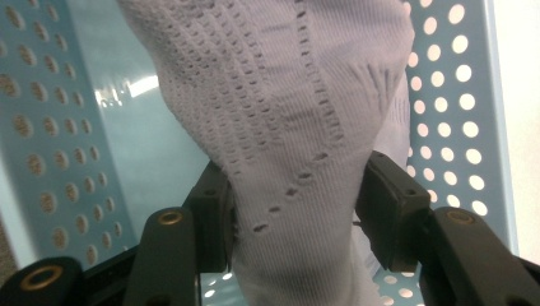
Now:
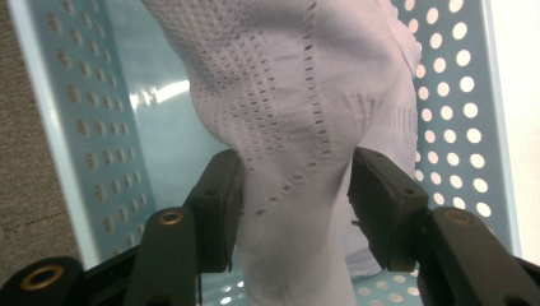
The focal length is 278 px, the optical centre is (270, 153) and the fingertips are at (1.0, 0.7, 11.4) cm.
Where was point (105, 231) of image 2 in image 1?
[55, 245]
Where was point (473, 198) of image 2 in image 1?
[468, 195]
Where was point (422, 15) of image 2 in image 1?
out of view
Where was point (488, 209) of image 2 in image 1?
[484, 208]
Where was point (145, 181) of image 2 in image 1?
[114, 184]
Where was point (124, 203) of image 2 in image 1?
[84, 210]
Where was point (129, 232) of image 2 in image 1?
[90, 243]
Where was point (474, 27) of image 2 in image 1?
[472, 10]
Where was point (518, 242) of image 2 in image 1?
[516, 241]
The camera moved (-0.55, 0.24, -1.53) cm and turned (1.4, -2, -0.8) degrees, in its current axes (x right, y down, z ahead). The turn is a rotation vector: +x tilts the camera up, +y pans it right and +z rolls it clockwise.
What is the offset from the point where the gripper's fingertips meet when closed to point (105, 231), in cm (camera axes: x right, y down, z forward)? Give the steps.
In image 1: (55, 245)
Lens distortion: small
With the camera's turn undone = (55, 245) rotated by (-1.4, 2, 0.8) degrees = (67, 247)
Shift in x = 67 − 105 = -38 px
Pixels from centre = 67 − 270 = -203 px
Depth = (focal length × move right − pixels from centre × move ahead) ÷ shift = (278 × (-0.55) − (-203) × (-1.53)) ÷ (-38) = (-152.9 − 310.59) ÷ (-38) = -463.49 ÷ (-38) = 12.2 cm
Right of the camera = (x − centre x) × depth ÷ focal length = (105 − 270) × 12.2 ÷ 278 = -7.2 cm
Down from the camera = (y − centre y) × depth ÷ focal length = (231 − 153) × 12.2 ÷ 278 = 3.4 cm
Offset = (right, down, depth) − fingertips = (-7.2, 3.4, 12.2) − (1.0, 0.7, 11.4) = (-8.2, 2.7, 0.8) cm
Is that point where the fingertips would close? no
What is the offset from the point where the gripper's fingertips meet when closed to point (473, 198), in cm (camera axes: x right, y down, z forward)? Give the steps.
In image 1: (468, 195)
Lens distortion: small
With the camera's turn undone = (468, 195) rotated by (-1.4, 2, 0.8) degrees = (483, 206)
Shift in x = 483 − 473 = 10 px
Pixels from centre = 483 − 270 = 213 px
Depth = (focal length × move right − pixels from centre × move ahead) ÷ shift = (278 × (-0.55) − 213 × (-1.53)) ÷ 10 = (-152.9 − (-325.89)) ÷ 10 = 172.99 ÷ 10 = 17.3 cm
Right of the camera ≈ 12.8 cm
Down from the camera ≈ 2.8 cm
Offset = (right, down, depth) − fingertips = (12.8, 2.8, 17.3) − (1.0, 0.7, 11.4) = (11.8, 2.1, 5.9) cm
Is that point where the fingertips would close? no
